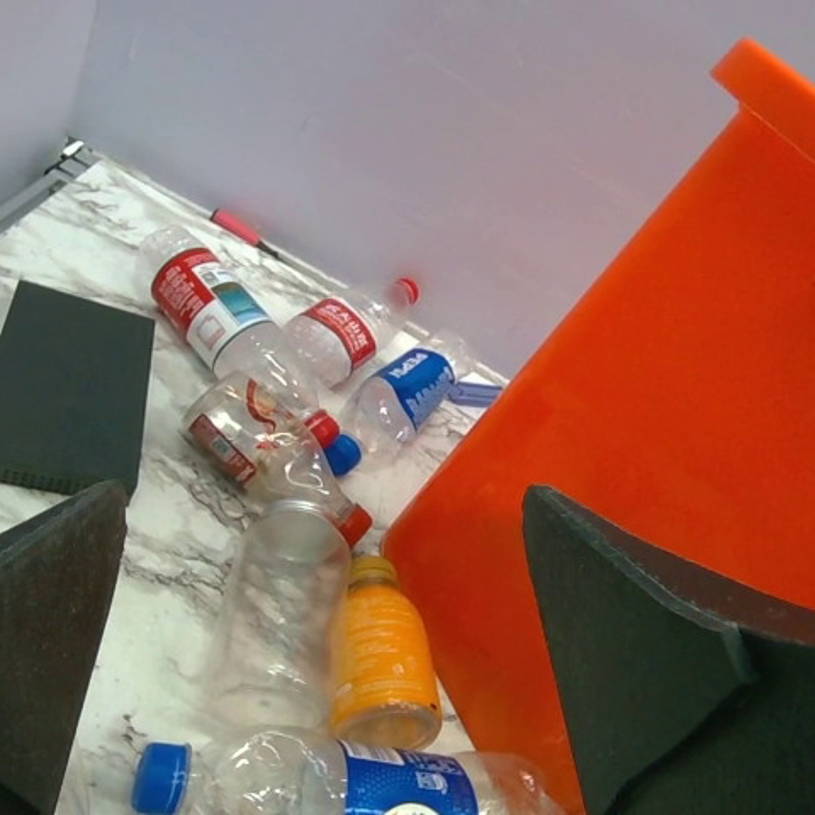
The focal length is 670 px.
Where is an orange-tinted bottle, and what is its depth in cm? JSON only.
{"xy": [387, 705], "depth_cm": 36.1}
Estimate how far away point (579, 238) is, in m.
0.676
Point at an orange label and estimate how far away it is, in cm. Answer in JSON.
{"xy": [384, 661], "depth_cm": 37.8}
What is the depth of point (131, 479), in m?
0.414
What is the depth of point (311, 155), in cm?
66.9
